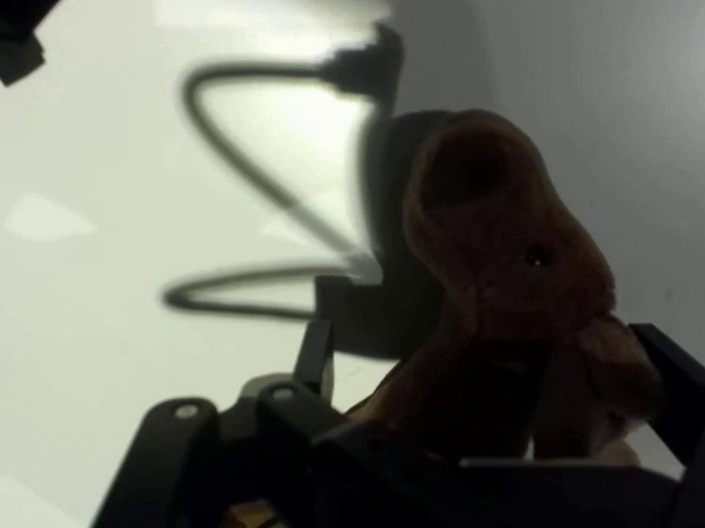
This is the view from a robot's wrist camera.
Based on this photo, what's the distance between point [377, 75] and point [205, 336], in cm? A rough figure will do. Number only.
12
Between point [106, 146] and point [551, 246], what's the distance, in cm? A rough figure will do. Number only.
15
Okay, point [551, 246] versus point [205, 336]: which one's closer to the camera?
point [551, 246]
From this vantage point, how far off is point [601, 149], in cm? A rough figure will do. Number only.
16
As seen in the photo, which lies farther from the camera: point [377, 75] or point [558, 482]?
point [377, 75]
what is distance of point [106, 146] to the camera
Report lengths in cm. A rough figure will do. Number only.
19
